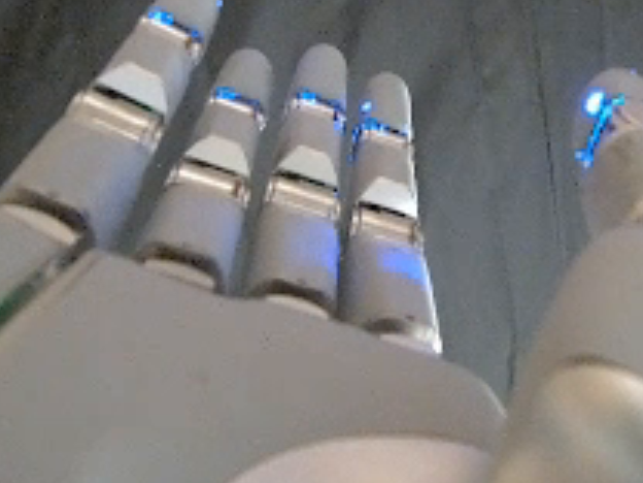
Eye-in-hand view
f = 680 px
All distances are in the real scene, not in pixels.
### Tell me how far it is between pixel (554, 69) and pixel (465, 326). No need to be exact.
30 cm

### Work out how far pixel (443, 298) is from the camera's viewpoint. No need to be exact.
79 cm

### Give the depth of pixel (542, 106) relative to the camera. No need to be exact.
78 cm

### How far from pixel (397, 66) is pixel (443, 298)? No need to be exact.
25 cm

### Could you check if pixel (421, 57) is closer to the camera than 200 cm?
yes

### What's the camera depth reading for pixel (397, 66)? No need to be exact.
72 cm

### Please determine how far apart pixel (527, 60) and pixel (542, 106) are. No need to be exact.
6 cm

